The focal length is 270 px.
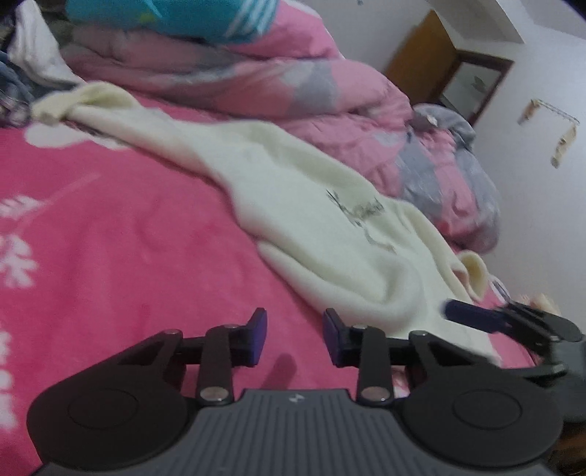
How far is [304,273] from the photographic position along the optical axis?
228 millimetres

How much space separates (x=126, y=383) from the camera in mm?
56

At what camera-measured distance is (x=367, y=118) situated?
2.337 feet

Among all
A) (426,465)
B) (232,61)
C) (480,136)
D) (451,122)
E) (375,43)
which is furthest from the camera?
(375,43)

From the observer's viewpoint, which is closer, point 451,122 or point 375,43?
point 451,122

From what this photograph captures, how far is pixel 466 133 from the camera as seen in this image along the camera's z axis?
0.810m

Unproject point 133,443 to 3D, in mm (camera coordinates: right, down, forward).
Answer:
(-33, 39, 38)

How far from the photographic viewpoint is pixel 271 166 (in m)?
0.399

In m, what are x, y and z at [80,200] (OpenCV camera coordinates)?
(-0.171, -0.039, 0.168)

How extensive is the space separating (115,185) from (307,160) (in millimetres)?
333

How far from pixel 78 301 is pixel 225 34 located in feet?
1.701

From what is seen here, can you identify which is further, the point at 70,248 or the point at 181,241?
the point at 181,241

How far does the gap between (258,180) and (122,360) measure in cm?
29.0

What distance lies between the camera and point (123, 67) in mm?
382

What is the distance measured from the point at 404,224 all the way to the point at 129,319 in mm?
526

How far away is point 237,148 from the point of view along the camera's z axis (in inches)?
14.92

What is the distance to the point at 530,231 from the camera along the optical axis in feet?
3.891

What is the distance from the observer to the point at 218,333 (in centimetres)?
9.6

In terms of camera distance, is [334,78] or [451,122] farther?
[451,122]

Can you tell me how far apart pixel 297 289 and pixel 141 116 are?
0.299m

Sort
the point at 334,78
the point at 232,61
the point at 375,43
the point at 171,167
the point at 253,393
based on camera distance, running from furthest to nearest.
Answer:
the point at 375,43, the point at 334,78, the point at 232,61, the point at 171,167, the point at 253,393

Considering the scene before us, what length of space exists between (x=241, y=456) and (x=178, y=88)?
1.864ft

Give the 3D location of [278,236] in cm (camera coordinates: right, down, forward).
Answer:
(-1.5, -1.2, 24.8)
